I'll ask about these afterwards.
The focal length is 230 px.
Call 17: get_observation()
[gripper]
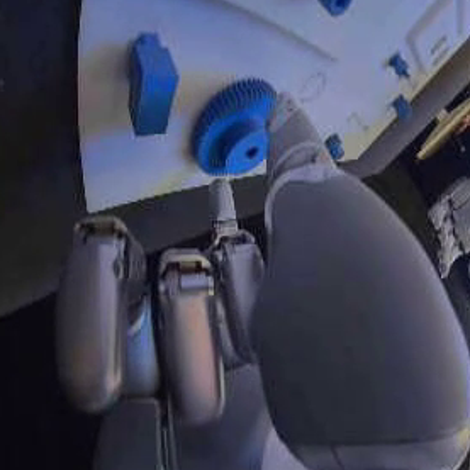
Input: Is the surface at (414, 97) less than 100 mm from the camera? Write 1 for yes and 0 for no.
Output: 0
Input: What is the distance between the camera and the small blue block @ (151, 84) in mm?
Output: 67 mm
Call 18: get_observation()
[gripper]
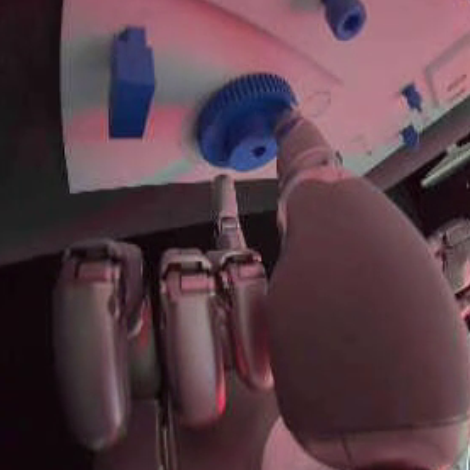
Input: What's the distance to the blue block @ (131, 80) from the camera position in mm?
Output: 60 mm
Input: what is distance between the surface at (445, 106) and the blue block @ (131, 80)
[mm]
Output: 337 mm
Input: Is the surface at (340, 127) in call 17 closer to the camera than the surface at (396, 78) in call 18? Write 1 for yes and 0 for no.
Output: 0
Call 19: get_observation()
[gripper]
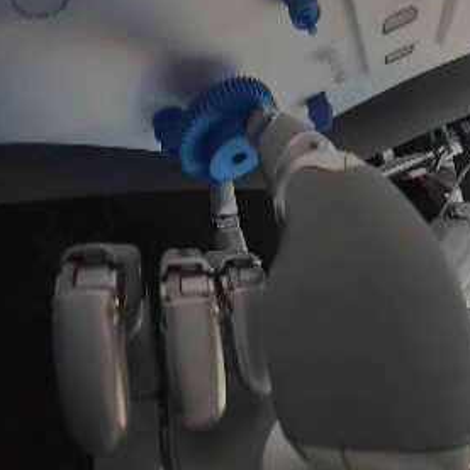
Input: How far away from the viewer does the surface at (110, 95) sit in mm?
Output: 109 mm
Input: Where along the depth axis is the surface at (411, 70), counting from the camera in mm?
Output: 146 mm
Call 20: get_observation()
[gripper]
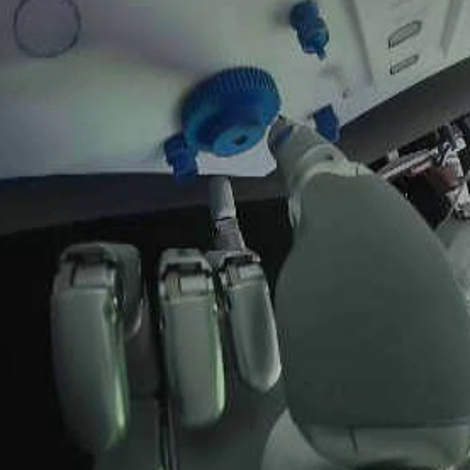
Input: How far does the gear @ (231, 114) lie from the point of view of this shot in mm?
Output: 117 mm
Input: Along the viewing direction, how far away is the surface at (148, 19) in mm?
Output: 68 mm
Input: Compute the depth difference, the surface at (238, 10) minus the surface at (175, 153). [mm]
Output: -67 mm
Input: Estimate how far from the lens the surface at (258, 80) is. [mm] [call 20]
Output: 113 mm
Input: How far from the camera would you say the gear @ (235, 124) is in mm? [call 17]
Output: 122 mm
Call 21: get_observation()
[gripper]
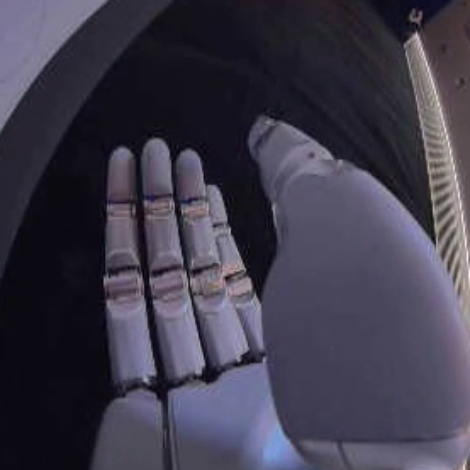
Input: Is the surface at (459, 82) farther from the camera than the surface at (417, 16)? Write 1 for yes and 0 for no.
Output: 0
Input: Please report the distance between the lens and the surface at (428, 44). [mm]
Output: 1495 mm
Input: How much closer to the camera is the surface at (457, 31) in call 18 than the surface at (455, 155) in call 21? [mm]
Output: 1079 mm
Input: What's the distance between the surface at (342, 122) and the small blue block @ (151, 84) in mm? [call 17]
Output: 215 mm
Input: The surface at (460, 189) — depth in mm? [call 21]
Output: 1100 mm
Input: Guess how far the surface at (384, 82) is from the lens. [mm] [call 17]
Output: 185 mm
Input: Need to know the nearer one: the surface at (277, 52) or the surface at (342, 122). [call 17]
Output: The surface at (277, 52)
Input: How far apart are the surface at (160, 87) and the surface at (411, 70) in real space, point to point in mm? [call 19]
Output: 212 mm
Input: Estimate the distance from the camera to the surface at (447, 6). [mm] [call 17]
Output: 100 mm
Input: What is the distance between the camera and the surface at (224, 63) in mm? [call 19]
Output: 119 mm
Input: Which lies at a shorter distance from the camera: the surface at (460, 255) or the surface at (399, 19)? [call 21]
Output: The surface at (460, 255)
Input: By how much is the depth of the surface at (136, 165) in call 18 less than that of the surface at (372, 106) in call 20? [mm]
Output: 64 mm
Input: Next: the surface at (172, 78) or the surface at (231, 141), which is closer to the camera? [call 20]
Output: The surface at (172, 78)
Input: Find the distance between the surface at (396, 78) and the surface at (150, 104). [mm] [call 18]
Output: 172 mm
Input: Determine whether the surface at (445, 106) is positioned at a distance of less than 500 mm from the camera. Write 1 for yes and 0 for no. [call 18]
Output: 1
